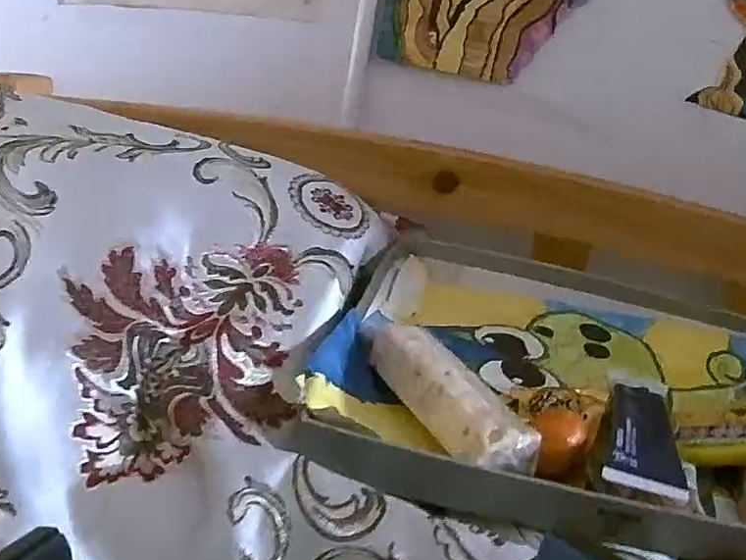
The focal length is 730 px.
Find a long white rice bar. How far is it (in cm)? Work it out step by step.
Pixel: (437, 387)
Opposite edges: (424, 425), (474, 372)
Size in the image = √((474 − 424)² + (425 − 372)²) = 73 px
True size ≈ 4.0 cm
Distance from the camera = focal length × true size ÷ size in the image = 730 × 4.0 ÷ 73 = 40.0 cm
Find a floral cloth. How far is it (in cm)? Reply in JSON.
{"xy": [34, 312], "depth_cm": 35.6}
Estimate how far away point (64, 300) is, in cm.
37.7
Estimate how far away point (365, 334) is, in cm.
45.2
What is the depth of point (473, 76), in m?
0.602
